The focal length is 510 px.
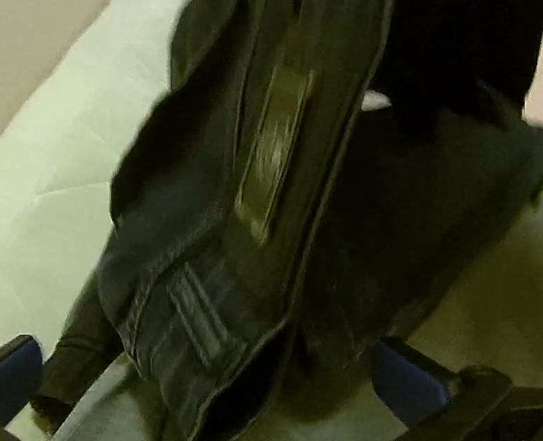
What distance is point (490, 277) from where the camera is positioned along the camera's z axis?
0.773 ft

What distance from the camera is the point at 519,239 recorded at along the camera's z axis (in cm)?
24.5

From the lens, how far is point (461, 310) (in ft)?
0.750

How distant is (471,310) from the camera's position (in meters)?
0.229

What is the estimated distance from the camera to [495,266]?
0.238m
